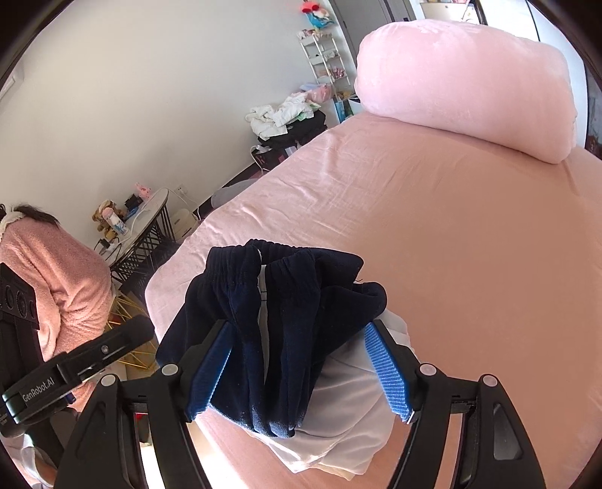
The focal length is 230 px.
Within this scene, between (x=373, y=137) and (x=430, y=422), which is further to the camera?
(x=373, y=137)

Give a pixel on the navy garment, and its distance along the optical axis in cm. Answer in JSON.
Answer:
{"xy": [294, 286], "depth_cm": 13.3}

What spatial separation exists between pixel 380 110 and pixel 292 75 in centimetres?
153.8

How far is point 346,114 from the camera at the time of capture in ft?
6.30

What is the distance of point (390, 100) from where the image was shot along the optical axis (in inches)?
23.03

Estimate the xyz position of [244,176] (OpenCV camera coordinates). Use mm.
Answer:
(-459, -702, 1828)

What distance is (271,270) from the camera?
13.8 centimetres

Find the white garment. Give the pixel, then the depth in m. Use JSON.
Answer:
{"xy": [346, 414], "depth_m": 0.140}

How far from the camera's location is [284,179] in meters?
0.62

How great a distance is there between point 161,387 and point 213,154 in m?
1.88

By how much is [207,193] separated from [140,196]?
22.75 inches

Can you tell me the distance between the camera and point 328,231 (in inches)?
17.08

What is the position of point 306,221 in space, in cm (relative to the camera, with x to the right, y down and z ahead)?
(1.6, -8.0, 47.4)

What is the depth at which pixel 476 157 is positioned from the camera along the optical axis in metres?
0.43

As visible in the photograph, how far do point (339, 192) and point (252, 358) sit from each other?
1.487 ft

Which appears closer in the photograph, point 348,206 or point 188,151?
point 348,206

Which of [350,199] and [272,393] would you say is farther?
[350,199]

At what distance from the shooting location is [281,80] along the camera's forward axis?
1599 millimetres

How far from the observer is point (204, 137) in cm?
149.8
